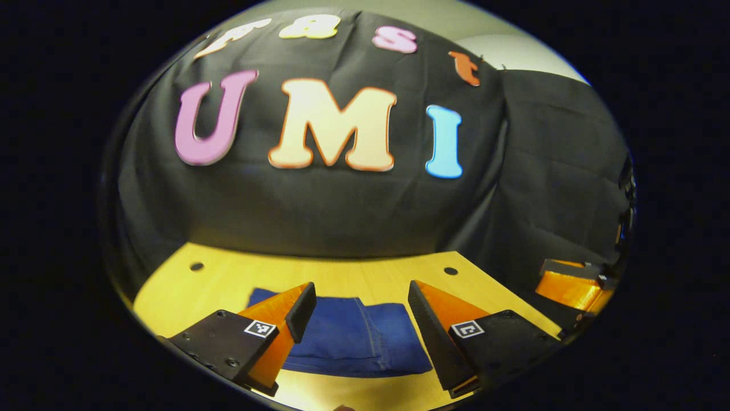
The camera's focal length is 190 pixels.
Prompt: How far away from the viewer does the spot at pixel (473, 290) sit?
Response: 466 millimetres

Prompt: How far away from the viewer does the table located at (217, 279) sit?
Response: 360 millimetres

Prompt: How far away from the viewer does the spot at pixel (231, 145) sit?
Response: 357 millimetres

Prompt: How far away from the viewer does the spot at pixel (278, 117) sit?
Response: 373 millimetres

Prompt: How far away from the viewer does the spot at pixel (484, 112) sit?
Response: 527 millimetres

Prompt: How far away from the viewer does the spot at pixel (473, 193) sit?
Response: 626 millimetres

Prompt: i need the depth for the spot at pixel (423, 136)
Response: 497 millimetres

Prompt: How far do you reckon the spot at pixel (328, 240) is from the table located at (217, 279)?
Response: 387 millimetres

